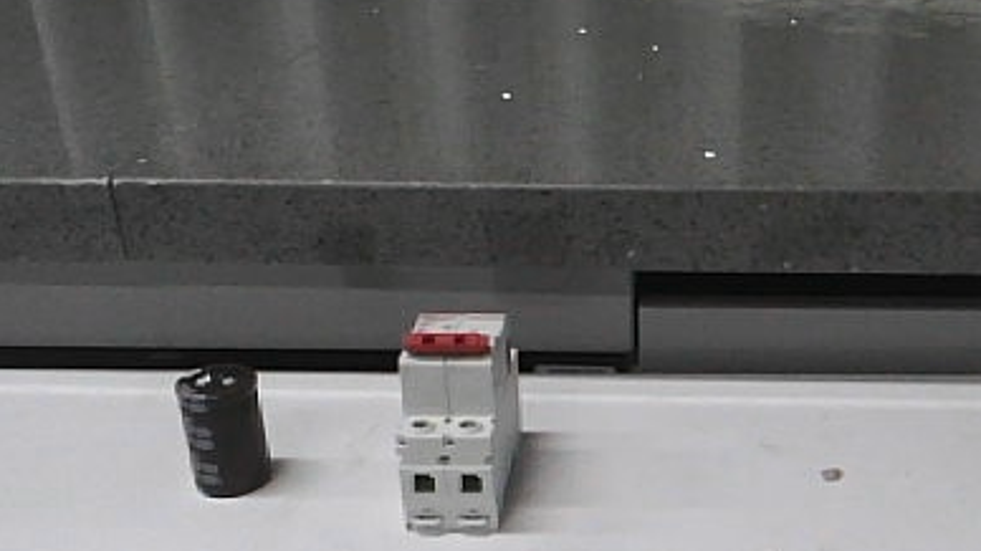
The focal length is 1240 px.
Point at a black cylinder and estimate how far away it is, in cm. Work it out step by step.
Location: (218, 395)
Endpoints: (212, 365), (238, 494)
Apparent size = √((238 - 212)² + (494 - 365)²) = 132 px
Physical size ≈ 5.2 cm
Depth = focal length × physical size / apparent size = 1240 × 5.2 / 132 = 48.8 cm
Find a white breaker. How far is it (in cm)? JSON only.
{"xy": [458, 367], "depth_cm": 46.1}
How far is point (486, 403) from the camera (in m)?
0.47
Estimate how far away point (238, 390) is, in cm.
48.4
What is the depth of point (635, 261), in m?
0.56
